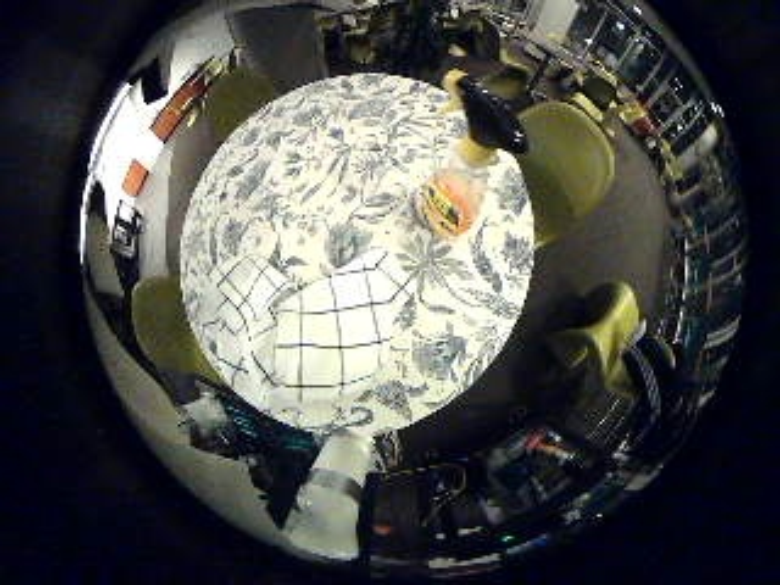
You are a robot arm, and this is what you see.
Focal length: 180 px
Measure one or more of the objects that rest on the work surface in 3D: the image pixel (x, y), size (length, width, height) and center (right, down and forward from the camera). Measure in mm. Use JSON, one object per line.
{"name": "spray bottle", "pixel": [449, 201], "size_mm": [90, 37, 234], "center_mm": [68, -116, 180]}

